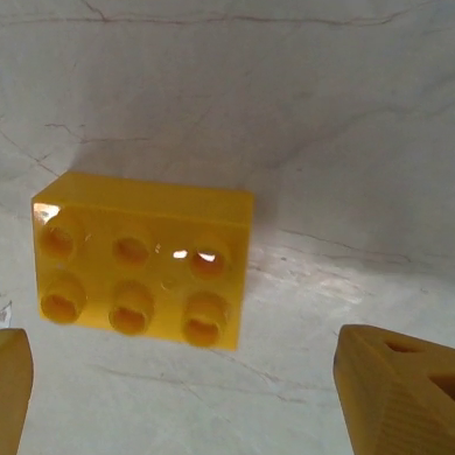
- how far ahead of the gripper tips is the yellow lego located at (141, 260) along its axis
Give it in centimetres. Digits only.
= 1.3
